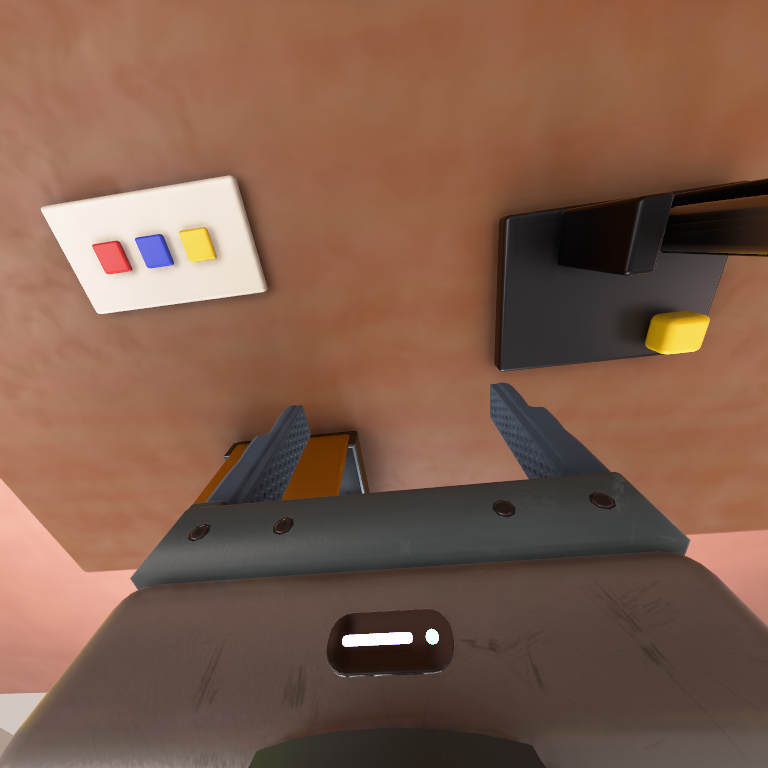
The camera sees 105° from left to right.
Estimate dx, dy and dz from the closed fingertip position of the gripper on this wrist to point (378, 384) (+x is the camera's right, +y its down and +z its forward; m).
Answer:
(-0.012, -0.014, 0.119)

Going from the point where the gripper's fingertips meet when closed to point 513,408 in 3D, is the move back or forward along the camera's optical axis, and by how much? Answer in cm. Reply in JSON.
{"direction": "back", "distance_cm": 3.4}

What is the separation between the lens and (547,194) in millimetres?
213

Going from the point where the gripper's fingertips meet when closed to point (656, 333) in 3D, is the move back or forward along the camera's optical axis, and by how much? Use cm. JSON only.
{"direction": "forward", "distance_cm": 6.0}

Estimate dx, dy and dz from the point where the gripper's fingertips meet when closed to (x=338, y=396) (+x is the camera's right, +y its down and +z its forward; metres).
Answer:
(-0.051, -0.002, 0.125)

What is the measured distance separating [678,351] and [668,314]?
0.028m

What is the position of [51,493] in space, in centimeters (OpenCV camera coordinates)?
(-39.8, 13.1, 35.5)

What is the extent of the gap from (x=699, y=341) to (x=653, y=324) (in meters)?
0.030

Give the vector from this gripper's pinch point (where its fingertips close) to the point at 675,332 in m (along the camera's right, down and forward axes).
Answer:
(0.202, -0.052, 0.049)

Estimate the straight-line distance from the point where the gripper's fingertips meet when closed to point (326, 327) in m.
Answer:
0.129

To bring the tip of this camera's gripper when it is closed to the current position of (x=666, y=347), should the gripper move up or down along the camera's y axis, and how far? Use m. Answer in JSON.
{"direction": "up", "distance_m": 0.042}

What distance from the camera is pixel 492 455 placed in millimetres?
315

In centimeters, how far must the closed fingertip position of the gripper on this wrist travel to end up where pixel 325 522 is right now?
9.8

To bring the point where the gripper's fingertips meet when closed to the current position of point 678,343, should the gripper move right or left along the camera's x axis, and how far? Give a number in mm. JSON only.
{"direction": "right", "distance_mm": 207}

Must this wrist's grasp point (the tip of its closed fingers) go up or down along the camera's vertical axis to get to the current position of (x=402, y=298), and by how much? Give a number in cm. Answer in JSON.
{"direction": "up", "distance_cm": 8.6}

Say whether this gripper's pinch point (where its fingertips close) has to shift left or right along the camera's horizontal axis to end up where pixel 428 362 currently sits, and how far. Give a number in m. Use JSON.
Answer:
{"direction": "right", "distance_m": 0.034}

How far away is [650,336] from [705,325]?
0.029m

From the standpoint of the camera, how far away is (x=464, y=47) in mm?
181

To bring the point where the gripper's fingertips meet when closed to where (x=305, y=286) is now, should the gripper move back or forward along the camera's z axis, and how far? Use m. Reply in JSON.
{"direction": "forward", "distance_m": 0.081}

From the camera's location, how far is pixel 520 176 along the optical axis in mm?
209
